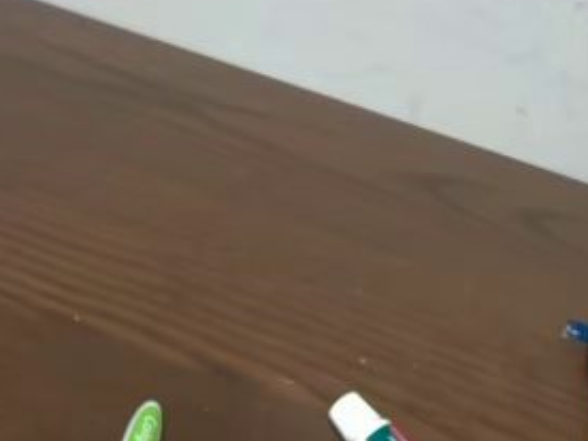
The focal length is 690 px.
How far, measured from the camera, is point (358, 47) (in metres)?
0.596

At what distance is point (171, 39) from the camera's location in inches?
25.52

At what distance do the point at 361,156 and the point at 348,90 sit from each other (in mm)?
100

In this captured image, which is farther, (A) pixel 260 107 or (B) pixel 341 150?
(A) pixel 260 107

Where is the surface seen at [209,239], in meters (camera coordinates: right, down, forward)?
(-0.045, 0.011, 0.414)

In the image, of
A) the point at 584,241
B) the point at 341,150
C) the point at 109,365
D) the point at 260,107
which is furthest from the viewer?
the point at 260,107

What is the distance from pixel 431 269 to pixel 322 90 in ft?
0.826

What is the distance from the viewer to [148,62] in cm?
60.3

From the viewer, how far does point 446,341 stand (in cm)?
37.1

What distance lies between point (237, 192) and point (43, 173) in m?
0.110

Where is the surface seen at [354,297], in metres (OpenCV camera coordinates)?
(0.035, 0.043, 0.391)

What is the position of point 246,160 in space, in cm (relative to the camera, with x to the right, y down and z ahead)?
(-3.0, -4.1, 49.8)

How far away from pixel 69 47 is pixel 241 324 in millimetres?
340

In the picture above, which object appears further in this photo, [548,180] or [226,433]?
[548,180]

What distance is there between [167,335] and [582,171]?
403 millimetres

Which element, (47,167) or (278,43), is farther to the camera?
(278,43)

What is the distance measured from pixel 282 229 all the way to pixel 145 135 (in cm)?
12.9

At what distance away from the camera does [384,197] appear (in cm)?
49.4

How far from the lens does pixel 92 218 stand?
41.3 cm

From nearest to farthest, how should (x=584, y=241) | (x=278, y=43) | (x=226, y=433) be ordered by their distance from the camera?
1. (x=226, y=433)
2. (x=584, y=241)
3. (x=278, y=43)

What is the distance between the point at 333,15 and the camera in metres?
0.590

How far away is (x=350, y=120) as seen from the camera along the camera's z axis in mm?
593

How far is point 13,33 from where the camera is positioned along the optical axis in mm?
601
